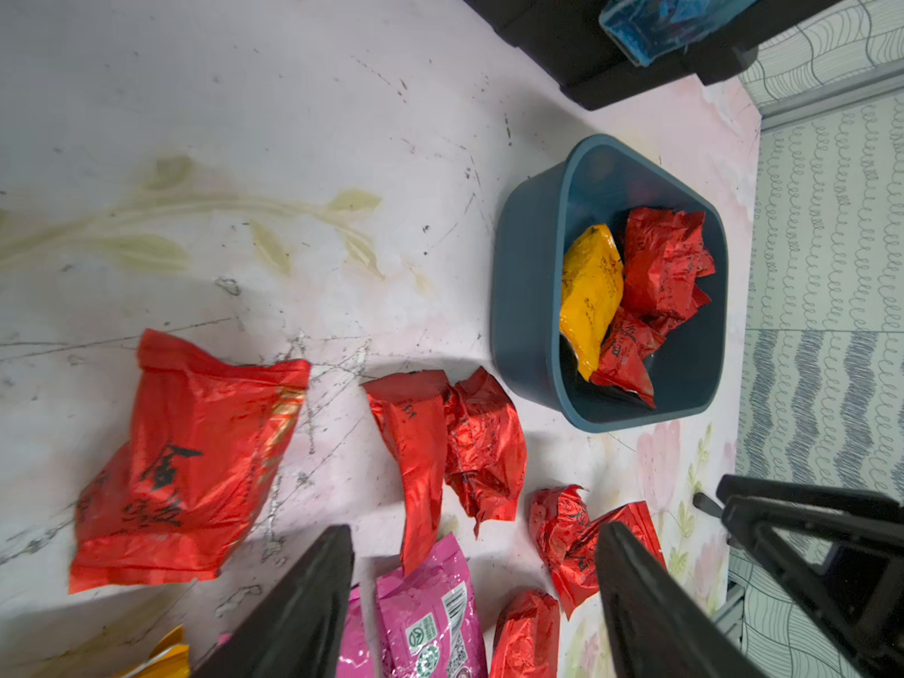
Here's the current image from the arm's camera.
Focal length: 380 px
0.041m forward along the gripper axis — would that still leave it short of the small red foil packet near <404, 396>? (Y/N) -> Y
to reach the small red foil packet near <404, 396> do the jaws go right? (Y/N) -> N
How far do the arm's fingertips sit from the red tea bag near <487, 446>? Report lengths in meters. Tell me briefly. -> The fingertips are 0.119m from the red tea bag near <487, 446>.
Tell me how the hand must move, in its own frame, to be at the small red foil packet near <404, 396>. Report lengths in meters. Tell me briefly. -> Move the gripper 0.035m to the left, 0.027m down and 0.095m forward.
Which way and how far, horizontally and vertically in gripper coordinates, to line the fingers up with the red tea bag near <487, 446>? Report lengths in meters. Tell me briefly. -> Move 0.007m to the right and 0.063m down.
